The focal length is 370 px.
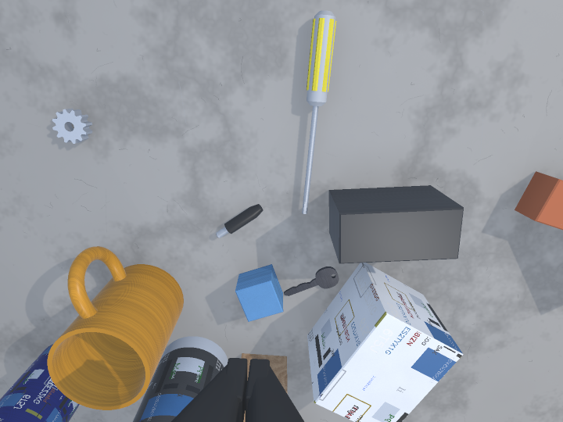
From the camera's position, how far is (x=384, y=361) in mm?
250

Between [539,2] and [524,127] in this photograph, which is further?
[524,127]

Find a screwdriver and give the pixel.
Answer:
(318, 80)

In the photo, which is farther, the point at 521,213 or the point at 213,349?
the point at 213,349

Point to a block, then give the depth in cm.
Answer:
(259,293), 28.8 cm

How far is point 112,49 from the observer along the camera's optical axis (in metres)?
0.259

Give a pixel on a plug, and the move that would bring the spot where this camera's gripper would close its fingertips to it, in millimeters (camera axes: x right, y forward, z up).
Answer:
(240, 220), offset (-19, 139, 60)

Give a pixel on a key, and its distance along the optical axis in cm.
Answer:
[320,280], 31.4 cm

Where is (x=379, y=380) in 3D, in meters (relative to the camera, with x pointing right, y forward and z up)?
(0.068, 0.255, -0.117)

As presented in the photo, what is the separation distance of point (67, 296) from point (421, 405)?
346 mm

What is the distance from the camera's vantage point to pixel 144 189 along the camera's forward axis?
0.292 m

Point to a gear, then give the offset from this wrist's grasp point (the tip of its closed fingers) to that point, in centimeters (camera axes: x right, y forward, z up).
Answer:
(67, 128), offset (-14.3, 12.0, 12.8)

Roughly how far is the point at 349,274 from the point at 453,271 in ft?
0.289

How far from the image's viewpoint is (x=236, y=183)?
0.290 meters

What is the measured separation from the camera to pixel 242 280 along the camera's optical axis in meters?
0.300

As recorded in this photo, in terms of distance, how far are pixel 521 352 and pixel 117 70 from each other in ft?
1.367

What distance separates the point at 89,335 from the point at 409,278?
0.262 meters

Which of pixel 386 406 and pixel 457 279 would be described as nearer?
pixel 386 406

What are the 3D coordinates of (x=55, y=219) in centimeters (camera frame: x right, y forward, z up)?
(-18.3, 30.0, -0.7)

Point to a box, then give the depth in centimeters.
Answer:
[378,349], 24.7 centimeters

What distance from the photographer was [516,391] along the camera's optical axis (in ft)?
1.166

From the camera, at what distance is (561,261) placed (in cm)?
31.1

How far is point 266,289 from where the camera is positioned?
0.287 metres
